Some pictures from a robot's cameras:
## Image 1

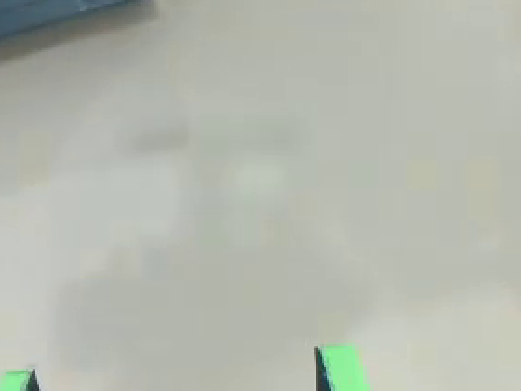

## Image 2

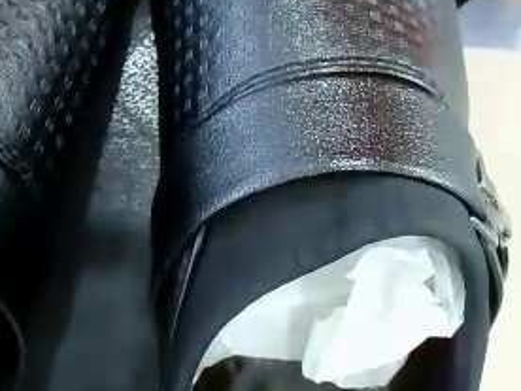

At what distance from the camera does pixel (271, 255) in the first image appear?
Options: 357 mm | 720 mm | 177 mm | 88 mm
357 mm
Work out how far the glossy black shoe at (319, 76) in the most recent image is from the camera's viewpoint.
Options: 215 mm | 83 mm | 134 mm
134 mm
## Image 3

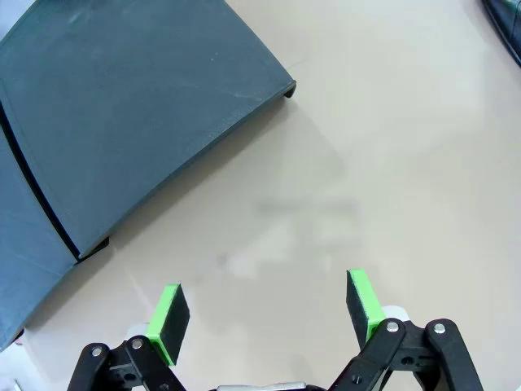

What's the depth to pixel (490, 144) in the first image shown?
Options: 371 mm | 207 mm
371 mm
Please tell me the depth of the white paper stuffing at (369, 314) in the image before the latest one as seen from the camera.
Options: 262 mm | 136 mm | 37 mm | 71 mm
136 mm
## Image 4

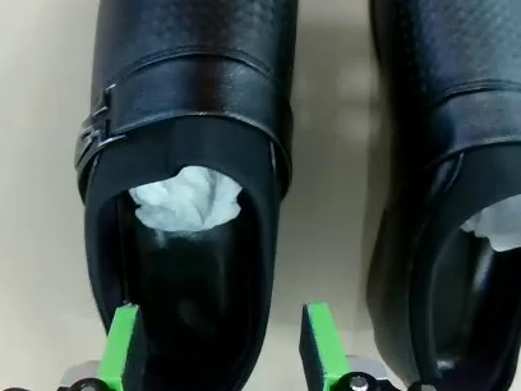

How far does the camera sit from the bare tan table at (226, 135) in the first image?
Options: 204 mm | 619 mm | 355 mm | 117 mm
355 mm
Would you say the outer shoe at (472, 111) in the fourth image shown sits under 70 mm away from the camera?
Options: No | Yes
No
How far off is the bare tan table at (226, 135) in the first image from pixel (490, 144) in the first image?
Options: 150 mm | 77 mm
150 mm
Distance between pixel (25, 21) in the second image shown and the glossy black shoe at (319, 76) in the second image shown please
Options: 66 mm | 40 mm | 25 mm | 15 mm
66 mm
